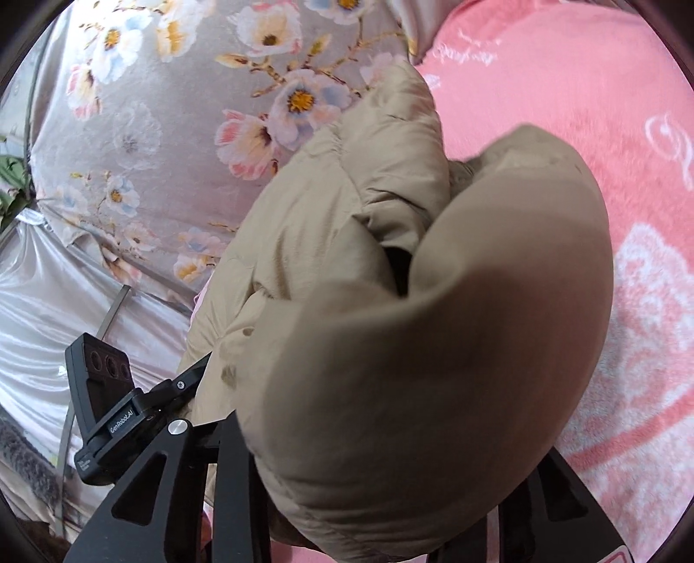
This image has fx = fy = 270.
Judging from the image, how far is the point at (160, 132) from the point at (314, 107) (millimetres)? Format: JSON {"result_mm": 413}
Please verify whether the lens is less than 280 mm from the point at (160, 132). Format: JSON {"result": false}
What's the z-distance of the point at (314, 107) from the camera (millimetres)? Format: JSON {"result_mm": 560}
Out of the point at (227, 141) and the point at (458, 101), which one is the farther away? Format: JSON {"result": "point at (227, 141)"}
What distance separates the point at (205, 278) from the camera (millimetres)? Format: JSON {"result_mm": 979}
